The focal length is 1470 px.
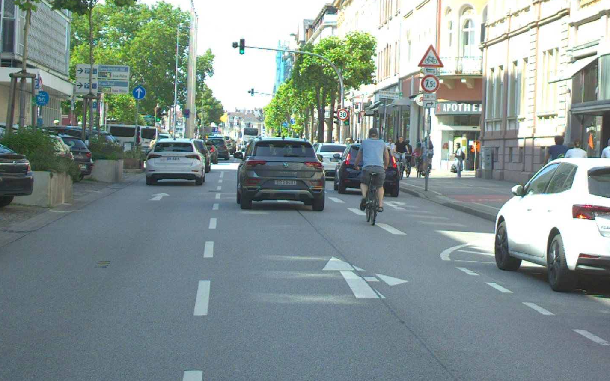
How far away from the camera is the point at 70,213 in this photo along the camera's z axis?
28378mm

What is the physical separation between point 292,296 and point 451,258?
5.82 m

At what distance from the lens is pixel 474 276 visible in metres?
16.9

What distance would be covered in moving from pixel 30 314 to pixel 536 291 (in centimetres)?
568

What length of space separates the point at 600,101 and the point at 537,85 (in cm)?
1521

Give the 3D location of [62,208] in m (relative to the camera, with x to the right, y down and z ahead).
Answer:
(-4.86, 0.36, 29.53)

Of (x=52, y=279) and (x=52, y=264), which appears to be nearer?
(x=52, y=279)

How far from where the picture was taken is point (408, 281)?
1578 cm

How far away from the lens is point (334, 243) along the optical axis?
20933 mm

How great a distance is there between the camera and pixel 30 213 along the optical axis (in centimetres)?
2750

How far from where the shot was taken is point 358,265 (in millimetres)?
17528

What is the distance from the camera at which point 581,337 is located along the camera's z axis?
39.0ft

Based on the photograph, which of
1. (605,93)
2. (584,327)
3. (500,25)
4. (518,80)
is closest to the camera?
(584,327)

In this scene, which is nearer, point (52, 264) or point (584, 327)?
point (584, 327)

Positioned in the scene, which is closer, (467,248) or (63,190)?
(467,248)

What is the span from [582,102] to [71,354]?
127ft

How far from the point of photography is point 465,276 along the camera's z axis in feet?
55.3

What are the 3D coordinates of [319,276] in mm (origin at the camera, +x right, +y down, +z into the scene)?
(165, 933, 16094)

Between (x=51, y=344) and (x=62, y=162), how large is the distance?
20054mm

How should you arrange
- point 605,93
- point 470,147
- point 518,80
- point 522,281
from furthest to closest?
point 470,147
point 518,80
point 605,93
point 522,281

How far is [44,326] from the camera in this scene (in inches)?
465

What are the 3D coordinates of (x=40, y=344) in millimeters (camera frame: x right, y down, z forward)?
(-1932, 1121, 10797)

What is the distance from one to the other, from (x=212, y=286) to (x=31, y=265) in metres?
3.21
